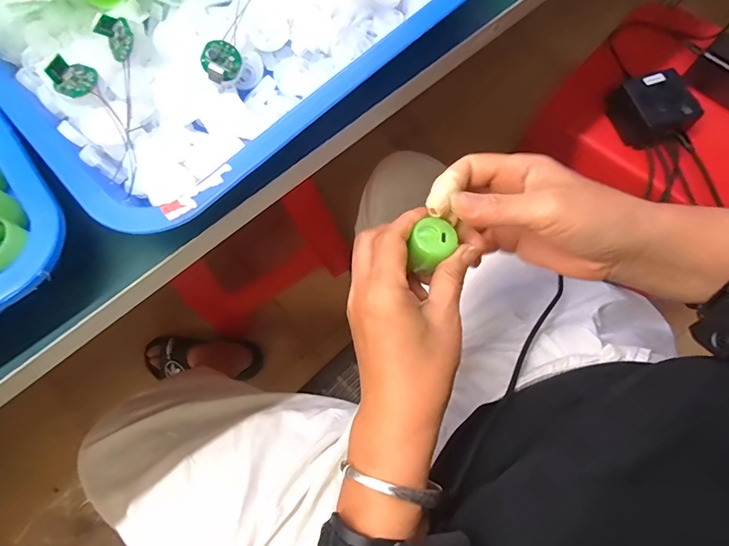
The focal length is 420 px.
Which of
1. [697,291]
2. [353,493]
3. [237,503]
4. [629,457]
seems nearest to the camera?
[629,457]

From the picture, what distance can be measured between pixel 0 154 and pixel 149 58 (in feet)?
0.338

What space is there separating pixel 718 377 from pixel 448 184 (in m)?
0.186

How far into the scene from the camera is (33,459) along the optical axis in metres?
0.992

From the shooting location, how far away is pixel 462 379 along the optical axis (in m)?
0.376

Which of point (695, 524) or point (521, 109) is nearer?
point (695, 524)

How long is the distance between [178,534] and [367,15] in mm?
477

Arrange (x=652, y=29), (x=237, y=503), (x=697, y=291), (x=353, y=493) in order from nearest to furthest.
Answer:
(x=353, y=493), (x=697, y=291), (x=237, y=503), (x=652, y=29)

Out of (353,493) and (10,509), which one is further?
(10,509)

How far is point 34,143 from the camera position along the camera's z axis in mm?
246

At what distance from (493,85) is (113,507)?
116.3 centimetres

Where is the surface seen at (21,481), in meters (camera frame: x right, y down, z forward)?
(-0.790, 0.479, 0.979)

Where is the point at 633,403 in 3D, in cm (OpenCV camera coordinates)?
(15.4, 7.5, 24.4)

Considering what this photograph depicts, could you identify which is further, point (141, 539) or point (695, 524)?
point (141, 539)

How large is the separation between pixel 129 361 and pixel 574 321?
4.178 ft

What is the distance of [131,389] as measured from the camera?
49.02 inches

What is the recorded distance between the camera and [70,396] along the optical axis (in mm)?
1068

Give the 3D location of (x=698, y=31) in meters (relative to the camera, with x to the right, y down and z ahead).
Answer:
(0.469, -0.339, 0.597)

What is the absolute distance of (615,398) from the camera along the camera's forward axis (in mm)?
254

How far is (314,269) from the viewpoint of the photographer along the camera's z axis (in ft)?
3.286

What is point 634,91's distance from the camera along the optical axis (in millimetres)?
523

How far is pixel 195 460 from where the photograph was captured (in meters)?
0.441

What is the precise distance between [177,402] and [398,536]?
37.1cm
